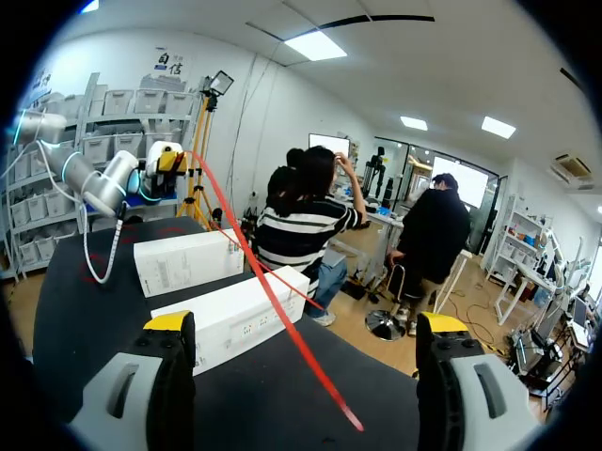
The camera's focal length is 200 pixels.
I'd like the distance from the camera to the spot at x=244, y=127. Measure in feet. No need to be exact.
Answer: about 8 ft
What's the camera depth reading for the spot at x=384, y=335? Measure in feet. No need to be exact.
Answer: about 4 ft
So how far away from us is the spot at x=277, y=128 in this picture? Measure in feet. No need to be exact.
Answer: about 9 ft
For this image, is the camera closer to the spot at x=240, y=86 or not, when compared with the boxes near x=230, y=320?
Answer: no
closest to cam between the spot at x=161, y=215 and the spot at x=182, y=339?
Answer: the spot at x=182, y=339
